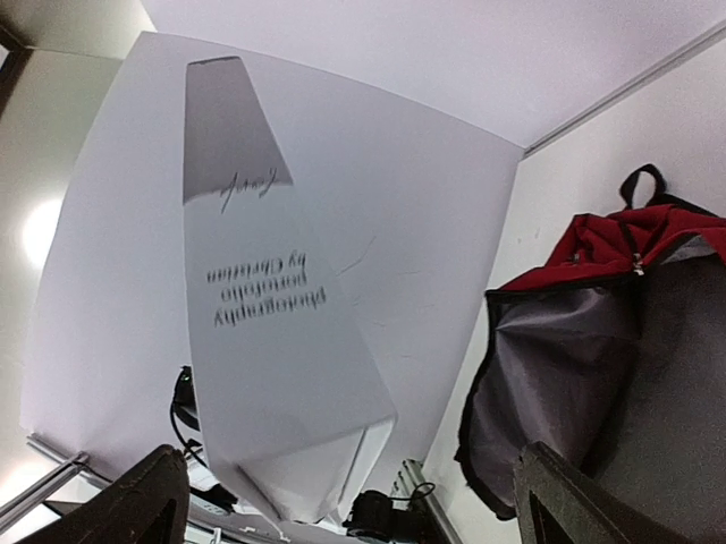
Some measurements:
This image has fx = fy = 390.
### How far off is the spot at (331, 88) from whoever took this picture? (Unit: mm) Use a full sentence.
Seen from the camera, the spot at (331, 88) lies at a depth of 805 millimetres.

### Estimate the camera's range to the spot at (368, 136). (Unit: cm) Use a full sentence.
Along the camera's viewing axis, the spot at (368, 136) is 80.6 centimetres out.

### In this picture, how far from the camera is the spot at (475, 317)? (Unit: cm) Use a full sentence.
The spot at (475, 317) lies at roughly 80.5 centimetres from the camera.

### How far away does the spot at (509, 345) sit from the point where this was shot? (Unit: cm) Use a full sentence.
The distance from the camera to the spot at (509, 345) is 34.9 centimetres.

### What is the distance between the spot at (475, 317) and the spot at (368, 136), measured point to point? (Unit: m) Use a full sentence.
The 3D distance between the spot at (475, 317) and the spot at (368, 136) comes to 0.452 metres.

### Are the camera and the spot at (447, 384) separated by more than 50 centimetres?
Yep.

